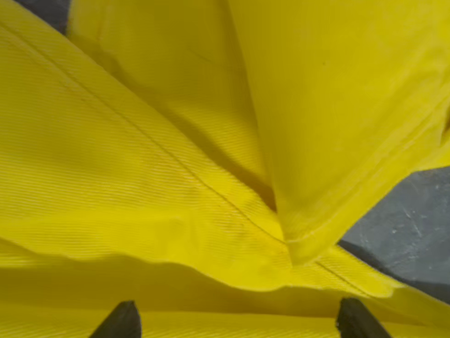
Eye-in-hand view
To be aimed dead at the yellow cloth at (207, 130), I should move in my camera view up.
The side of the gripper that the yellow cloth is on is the left.
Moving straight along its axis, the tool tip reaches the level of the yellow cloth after 0.070 metres.
